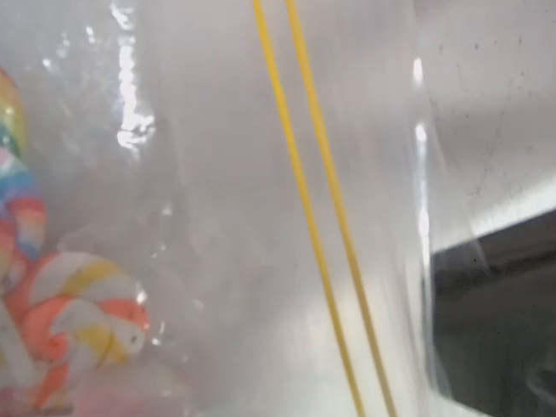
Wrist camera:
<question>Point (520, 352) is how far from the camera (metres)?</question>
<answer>0.083 metres</answer>
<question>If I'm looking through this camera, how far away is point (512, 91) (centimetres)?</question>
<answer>15.6 centimetres</answer>
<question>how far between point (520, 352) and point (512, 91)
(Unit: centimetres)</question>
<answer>9.4 centimetres</answer>
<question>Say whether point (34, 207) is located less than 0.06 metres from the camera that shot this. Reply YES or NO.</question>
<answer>NO</answer>
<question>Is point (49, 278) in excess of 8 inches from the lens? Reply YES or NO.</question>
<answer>NO</answer>
